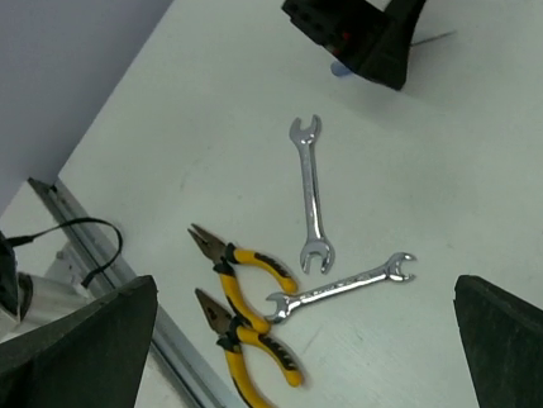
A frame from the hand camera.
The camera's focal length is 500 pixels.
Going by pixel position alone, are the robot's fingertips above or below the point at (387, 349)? Above.
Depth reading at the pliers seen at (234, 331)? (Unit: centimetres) About 46.1 cm.
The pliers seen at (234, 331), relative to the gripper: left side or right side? Left.
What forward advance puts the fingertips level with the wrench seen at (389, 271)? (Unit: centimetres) About 15.3 cm.
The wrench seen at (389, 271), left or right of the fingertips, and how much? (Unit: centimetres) Right by 6.9 cm.
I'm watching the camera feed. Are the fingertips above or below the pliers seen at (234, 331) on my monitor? Above.
